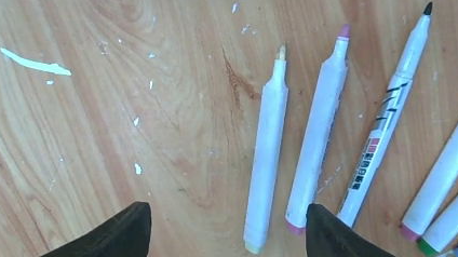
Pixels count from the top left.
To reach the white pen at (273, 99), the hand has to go right.
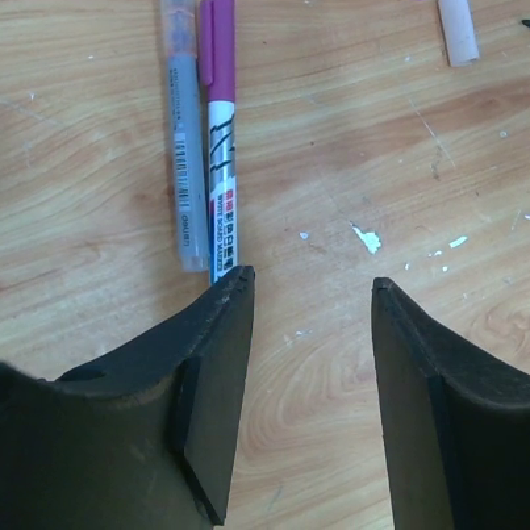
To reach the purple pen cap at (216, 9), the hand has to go left.
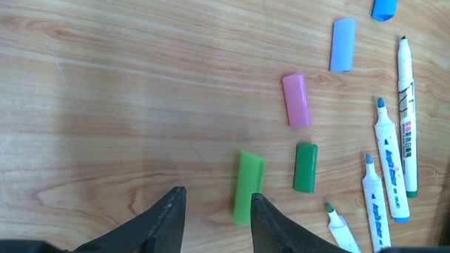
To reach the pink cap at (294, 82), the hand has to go right.
